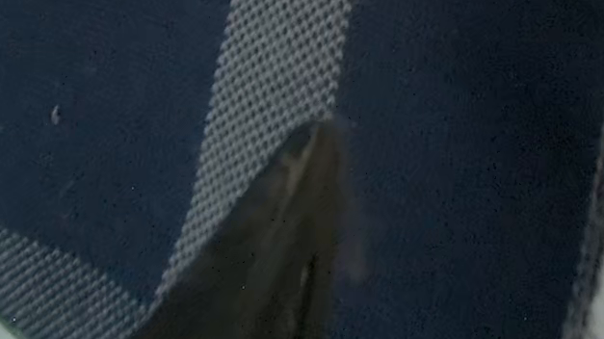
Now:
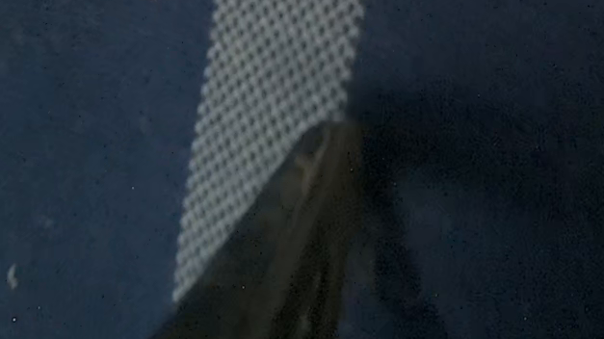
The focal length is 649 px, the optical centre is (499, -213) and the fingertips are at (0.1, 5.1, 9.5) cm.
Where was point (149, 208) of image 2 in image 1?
[188, 53]
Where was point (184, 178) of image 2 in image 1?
[223, 27]
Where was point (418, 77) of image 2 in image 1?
out of view
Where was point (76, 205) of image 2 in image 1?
[118, 55]
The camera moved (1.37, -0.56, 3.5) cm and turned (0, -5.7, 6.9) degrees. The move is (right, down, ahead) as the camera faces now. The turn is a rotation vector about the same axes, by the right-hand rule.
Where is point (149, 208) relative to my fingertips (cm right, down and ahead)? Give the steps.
Same point in image 1: (188, 53)
Lens distortion: small
Without the rotation = (188, 53) rotated by (0, 5.7, -6.9) degrees = (296, 73)
Shift in x = 296 - 149 = 147 px
Pixels from centre = 296 - 499 = -203 px
Depth = (focal length · move right - pixels from centre · move ahead) / shift = (649 · 1.37 - (-203) · 3.5) / 147 = (889.13 - (-710.5)) / 147 = 1599.63 / 147 = 10.9 cm
Right of the camera ≈ -5.9 cm
Down from the camera ≈ 6.6 cm
Offset = (right, down, depth) - fingertips = (-5.9, 6.6, 10.9) - (0.1, 5.1, 9.5) = (-6.0, 1.5, 1.4) cm
Between the fingers? no
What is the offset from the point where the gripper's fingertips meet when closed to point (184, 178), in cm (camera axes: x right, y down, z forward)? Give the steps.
Same point in image 1: (223, 27)
Lens distortion: small
Without the rotation = (223, 27) rotated by (0, 5.7, -6.9) degrees = (326, 45)
Shift in x = 326 - 184 = 142 px
Pixels from centre = 326 - 499 = -173 px
Depth = (focal length · move right - pixels from centre · move ahead) / shift = (649 · 1.37 - (-173) · 3.5) / 142 = (889.13 - (-605.5)) / 142 = 1494.63 / 142 = 10.5 cm
Right of the camera ≈ -5.1 cm
Down from the camera ≈ 5.9 cm
Offset = (right, down, depth) - fingertips = (-5.1, 5.9, 10.5) - (0.1, 5.1, 9.5) = (-5.2, 0.8, 1.0) cm
Between the fingers? no
